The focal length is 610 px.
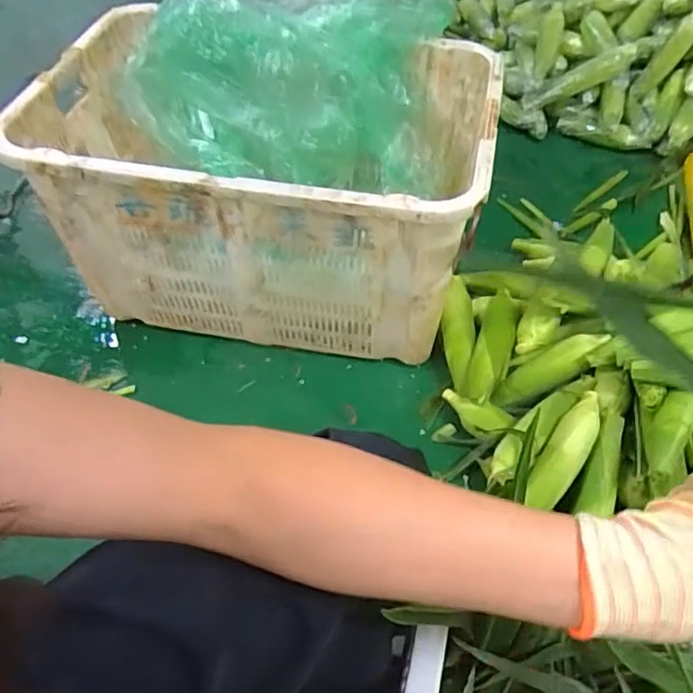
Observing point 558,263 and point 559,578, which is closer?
point 559,578

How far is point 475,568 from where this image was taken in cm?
29.5

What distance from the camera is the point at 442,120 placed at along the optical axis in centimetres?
110.0

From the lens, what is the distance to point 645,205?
1.363 meters

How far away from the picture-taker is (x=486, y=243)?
1278mm

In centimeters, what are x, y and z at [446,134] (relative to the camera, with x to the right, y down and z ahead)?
(17.9, -37.2, 110.4)

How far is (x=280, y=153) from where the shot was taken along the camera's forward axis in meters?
1.038

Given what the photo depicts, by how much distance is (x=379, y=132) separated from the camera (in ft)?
3.457

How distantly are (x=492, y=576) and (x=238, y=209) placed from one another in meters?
0.662

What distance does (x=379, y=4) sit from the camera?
3.410 ft

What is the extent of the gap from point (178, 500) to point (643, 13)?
1.711m

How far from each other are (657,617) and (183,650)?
267 mm

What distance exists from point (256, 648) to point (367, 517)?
13.1 cm

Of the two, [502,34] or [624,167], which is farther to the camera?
[502,34]

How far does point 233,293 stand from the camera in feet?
3.237

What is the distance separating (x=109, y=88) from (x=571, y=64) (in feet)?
3.537

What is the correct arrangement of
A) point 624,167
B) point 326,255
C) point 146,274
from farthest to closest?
1. point 624,167
2. point 146,274
3. point 326,255

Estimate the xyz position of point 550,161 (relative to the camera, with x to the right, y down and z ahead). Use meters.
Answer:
(0.509, -0.456, 1.533)

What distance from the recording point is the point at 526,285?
1109mm

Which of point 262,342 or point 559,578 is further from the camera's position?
point 262,342

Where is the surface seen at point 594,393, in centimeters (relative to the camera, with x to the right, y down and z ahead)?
(36.3, 6.9, 87.0)

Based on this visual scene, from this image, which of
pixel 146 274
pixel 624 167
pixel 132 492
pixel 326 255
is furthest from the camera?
pixel 624 167

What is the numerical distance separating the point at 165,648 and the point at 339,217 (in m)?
0.581
